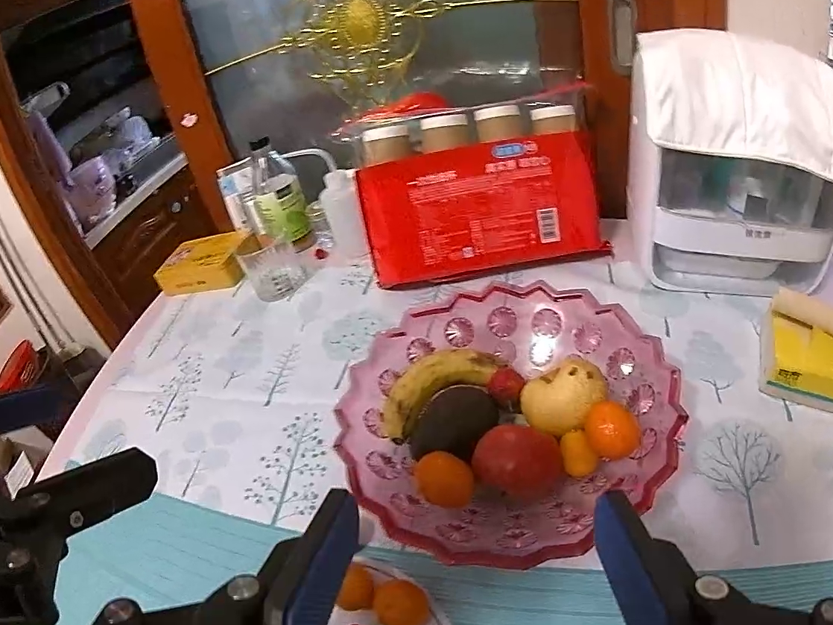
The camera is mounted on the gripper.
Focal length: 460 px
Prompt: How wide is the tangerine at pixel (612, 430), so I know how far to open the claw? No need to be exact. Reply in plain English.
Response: In reality, the tangerine at pixel (612, 430) is 4 cm wide.

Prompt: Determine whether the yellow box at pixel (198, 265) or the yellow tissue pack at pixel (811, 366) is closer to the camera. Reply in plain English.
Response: Of the yellow box at pixel (198, 265) and the yellow tissue pack at pixel (811, 366), nearest the camera position is the yellow tissue pack.

